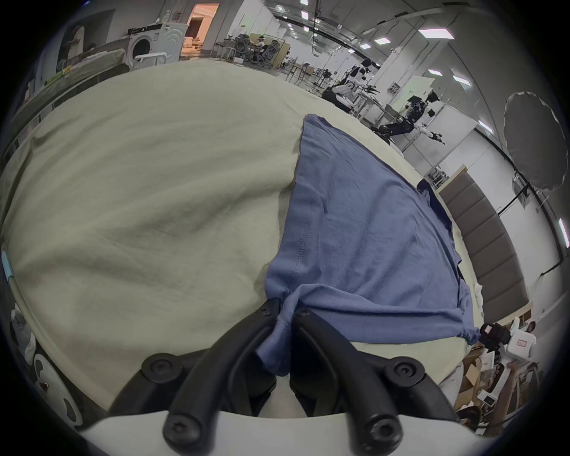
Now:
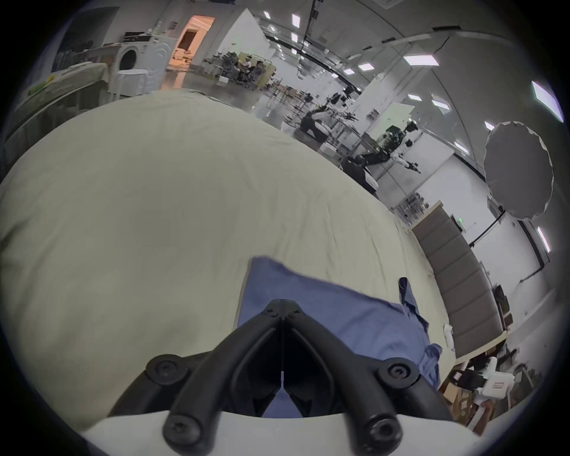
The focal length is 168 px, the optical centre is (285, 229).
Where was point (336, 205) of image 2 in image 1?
[363, 139]
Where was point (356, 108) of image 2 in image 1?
[377, 81]
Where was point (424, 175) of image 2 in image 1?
[448, 146]
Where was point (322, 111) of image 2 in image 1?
[342, 84]
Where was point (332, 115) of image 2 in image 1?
[352, 88]
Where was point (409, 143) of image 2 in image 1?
[431, 113]
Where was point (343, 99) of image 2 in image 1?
[362, 71]
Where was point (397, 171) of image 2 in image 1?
[422, 143]
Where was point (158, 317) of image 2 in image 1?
[220, 139]
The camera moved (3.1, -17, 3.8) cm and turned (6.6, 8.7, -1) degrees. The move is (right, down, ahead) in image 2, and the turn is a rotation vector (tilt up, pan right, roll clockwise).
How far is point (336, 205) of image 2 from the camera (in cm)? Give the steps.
Same point in image 1: (363, 139)
Lens distortion: too large to triangulate
Estimated depth ≈ 52.0 cm
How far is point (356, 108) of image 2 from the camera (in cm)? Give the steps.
Same point in image 1: (377, 81)
Lens distortion: too large to triangulate
Estimated depth ≈ 447.4 cm
